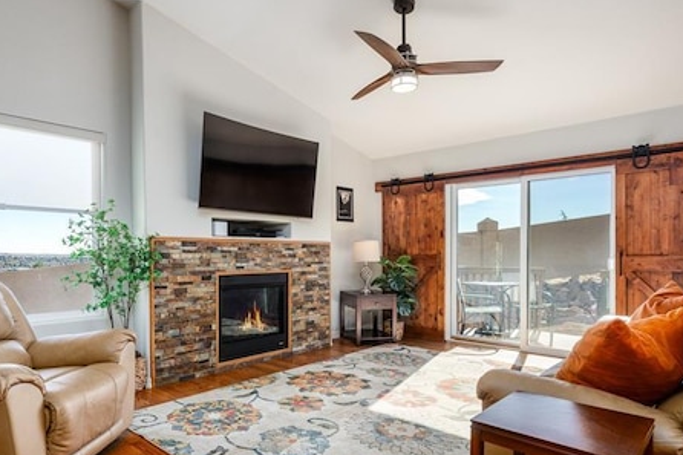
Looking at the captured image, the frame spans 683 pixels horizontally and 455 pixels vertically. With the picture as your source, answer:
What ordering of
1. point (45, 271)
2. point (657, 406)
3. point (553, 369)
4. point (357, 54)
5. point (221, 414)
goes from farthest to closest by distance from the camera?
point (357, 54)
point (45, 271)
point (221, 414)
point (553, 369)
point (657, 406)

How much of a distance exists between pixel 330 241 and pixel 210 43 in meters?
2.44

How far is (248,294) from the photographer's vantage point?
4279mm

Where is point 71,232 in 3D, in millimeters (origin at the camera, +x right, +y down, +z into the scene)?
(-2292, 43, 3456)

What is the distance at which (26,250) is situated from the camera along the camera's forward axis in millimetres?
3203

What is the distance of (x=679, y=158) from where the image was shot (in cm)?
413

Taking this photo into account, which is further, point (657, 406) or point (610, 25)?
point (610, 25)

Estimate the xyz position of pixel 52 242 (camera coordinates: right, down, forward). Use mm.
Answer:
(-2390, 130, 3357)

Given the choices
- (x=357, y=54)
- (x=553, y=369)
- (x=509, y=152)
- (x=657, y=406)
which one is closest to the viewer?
(x=657, y=406)

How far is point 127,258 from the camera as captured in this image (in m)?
3.33

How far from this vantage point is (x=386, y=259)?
5793 mm

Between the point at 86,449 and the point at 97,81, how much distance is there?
304 centimetres

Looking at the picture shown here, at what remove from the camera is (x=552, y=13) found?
3.22 m

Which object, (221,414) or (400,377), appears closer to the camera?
(221,414)

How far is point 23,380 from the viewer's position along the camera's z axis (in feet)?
5.40

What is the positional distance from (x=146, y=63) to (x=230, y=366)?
2.83 meters

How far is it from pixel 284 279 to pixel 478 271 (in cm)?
243

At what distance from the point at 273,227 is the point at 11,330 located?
265 cm

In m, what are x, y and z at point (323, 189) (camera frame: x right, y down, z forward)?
(-0.23, -0.44, 5.16)

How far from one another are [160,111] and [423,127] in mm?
2909

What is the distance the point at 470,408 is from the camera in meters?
3.01

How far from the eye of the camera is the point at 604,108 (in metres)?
4.37

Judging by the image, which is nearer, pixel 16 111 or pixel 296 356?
pixel 16 111
